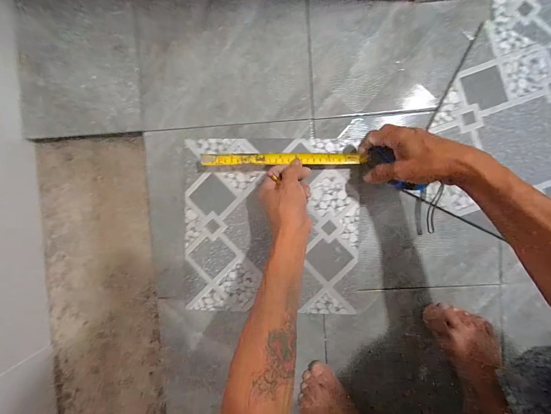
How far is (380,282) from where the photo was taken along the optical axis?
43.0cm

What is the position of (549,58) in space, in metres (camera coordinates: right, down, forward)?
(0.440, -0.239, 0.396)

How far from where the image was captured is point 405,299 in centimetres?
42.6

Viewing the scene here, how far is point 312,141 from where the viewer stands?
41.7 centimetres

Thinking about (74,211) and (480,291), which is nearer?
(480,291)

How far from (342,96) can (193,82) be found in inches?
10.24

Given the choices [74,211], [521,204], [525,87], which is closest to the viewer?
[521,204]

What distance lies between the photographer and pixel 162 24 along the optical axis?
429 mm

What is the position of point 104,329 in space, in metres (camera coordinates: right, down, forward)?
(-0.348, 0.249, 0.501)

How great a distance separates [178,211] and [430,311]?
46.7 cm

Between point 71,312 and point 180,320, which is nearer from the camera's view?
point 180,320

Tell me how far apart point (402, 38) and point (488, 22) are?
0.133 m

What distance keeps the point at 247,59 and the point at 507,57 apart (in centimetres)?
42.5

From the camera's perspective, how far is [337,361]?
43.0cm

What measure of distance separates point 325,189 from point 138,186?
13.84 inches

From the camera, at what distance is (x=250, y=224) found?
42.9cm

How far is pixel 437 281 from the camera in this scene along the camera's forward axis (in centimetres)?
42.6

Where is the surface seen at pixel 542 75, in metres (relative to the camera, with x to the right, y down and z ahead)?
(0.428, -0.211, 0.394)

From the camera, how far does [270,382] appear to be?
25.1 cm

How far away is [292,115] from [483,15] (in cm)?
34.5

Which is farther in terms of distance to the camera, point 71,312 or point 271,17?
point 71,312

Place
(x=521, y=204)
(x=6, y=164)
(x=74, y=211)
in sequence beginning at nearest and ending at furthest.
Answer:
(x=521, y=204) < (x=74, y=211) < (x=6, y=164)

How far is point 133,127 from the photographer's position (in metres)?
0.436
